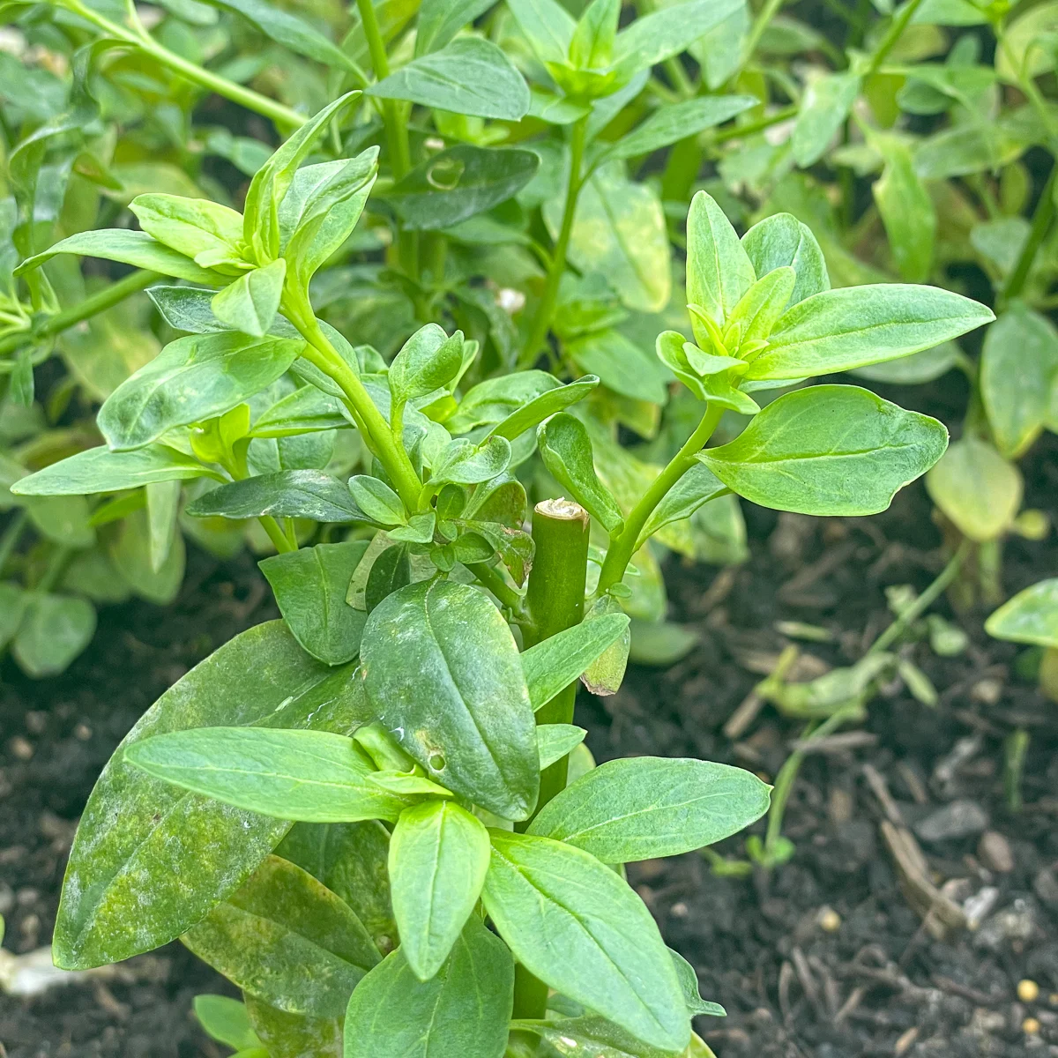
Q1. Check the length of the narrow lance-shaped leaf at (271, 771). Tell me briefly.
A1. 44 mm, roughly.

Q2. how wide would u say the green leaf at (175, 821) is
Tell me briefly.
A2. Roughly 32 mm.

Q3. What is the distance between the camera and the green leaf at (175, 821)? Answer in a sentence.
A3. It's 317 mm away.

